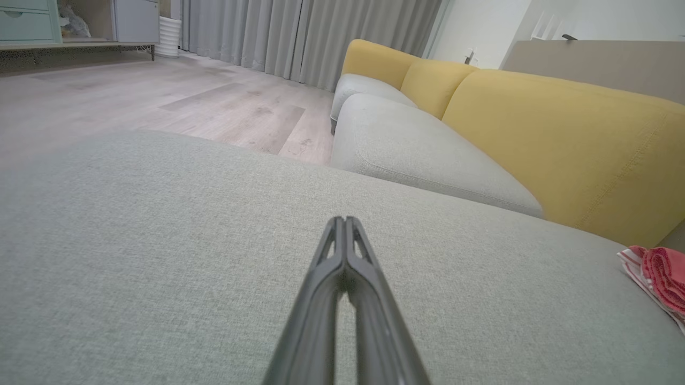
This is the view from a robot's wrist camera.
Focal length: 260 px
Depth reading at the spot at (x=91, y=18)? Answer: 68.6 inches.
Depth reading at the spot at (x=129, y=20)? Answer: 73.8 inches.
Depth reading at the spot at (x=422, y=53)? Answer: 126.3 inches.
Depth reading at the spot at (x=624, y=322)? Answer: 10.3 inches.
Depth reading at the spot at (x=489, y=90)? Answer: 46.0 inches.
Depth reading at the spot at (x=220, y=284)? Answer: 7.2 inches.
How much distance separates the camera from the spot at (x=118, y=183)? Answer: 9.9 inches.
